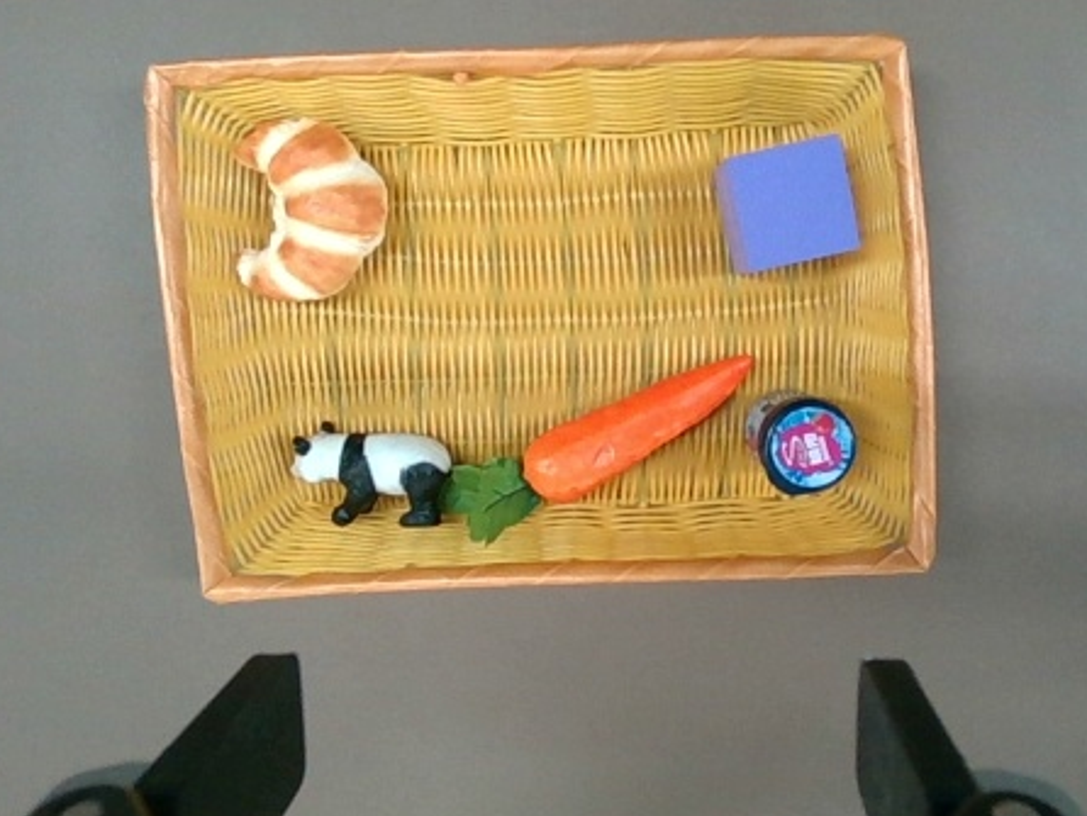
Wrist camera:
The real-world distance between the croissant at (330, 196) and the basket at (547, 276) is approximately 0.127 meters.
The overall length of the basket works out to 0.395 meters.
The estimated width of the basket is 0.277 meters.
The z-distance from the camera to the basket is 0.551 meters.
The distance between the lens and the croissant is 0.499 meters.
